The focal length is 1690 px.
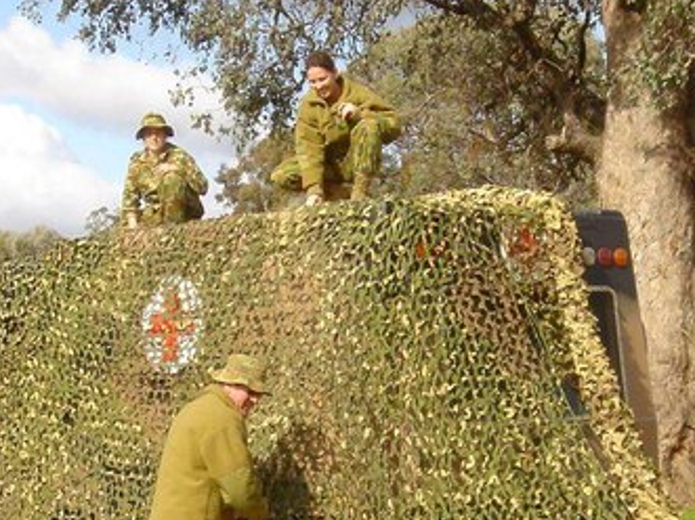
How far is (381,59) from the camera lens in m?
22.2

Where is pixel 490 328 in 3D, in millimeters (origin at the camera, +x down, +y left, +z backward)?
(320, -670, -7899)

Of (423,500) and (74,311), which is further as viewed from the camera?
(74,311)

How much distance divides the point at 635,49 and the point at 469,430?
9463 mm

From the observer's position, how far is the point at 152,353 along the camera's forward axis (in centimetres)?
897

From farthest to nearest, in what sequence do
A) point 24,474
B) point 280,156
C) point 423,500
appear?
point 280,156
point 24,474
point 423,500

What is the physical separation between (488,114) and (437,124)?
1047 mm

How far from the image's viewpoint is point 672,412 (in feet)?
57.2

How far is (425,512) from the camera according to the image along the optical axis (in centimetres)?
757

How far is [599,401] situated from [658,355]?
963 centimetres

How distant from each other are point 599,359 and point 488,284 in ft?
2.12

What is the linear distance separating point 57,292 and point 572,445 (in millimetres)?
3327

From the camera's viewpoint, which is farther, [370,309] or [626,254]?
[626,254]

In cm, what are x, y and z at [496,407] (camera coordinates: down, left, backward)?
(68, -69, -774)

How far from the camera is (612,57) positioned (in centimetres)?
1731

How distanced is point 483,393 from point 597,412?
0.56 metres

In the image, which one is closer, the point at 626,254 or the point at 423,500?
the point at 423,500

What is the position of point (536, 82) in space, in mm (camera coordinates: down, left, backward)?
(-2096, -2233, -19916)

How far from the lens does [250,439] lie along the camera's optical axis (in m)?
8.30

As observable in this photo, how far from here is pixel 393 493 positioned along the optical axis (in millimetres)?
7692

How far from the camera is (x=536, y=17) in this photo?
18879 millimetres

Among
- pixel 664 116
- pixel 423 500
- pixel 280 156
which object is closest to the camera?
pixel 423 500

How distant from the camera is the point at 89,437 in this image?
905 centimetres
